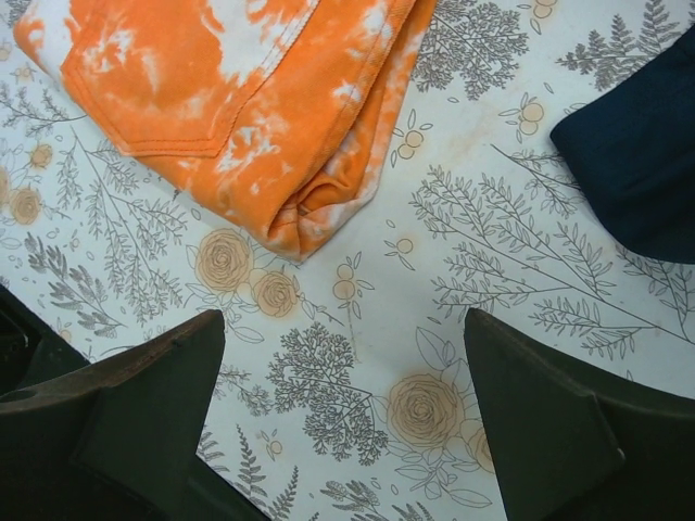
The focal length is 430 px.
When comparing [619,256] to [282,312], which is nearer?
[619,256]

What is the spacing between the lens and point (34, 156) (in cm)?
31.4

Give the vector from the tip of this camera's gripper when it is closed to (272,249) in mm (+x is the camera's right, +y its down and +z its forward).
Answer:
(-38, -28, 73)

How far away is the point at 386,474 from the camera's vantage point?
23.1 cm

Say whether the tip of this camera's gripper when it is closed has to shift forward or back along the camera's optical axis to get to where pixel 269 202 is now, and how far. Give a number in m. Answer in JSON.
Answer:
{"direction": "forward", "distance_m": 0.057}

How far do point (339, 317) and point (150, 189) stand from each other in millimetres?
155

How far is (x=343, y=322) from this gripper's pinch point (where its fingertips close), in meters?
0.093

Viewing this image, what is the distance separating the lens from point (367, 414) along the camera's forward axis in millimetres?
235

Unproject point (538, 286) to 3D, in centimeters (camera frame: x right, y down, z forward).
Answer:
(9.5, 1.0, 21.2)

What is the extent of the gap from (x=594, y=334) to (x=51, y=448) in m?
0.216

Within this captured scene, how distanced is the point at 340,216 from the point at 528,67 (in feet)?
0.404

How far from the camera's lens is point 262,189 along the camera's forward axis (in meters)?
0.207

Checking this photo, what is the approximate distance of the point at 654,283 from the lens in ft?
0.649

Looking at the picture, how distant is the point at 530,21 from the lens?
0.217m

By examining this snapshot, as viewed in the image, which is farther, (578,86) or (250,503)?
(250,503)

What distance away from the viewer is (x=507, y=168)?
0.716 feet

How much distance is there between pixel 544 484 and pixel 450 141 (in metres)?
0.178

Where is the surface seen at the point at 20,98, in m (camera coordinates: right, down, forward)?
(-0.249, -0.127, 0.320)

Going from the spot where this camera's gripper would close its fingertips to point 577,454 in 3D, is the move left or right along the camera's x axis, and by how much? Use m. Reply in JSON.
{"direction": "right", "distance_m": 0.043}

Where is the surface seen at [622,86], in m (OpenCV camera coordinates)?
(0.132, -0.086, 0.202)

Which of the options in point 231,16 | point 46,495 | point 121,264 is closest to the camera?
point 46,495

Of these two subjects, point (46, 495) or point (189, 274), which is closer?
point (46, 495)

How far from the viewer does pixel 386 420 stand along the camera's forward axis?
0.762ft

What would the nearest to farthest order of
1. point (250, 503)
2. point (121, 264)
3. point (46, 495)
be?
point (46, 495)
point (250, 503)
point (121, 264)

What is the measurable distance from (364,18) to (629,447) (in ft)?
0.689

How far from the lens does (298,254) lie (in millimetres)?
229

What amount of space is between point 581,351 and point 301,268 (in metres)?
0.152
